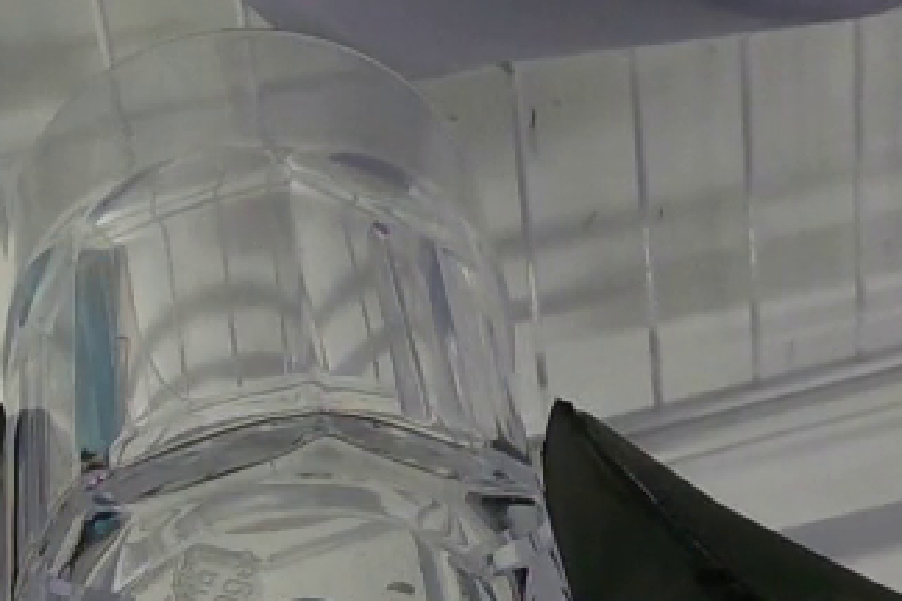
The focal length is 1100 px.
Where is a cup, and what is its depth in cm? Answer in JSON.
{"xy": [282, 582], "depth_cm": 11.7}
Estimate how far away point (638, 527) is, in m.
0.105
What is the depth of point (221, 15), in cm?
24.9
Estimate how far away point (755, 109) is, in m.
0.281
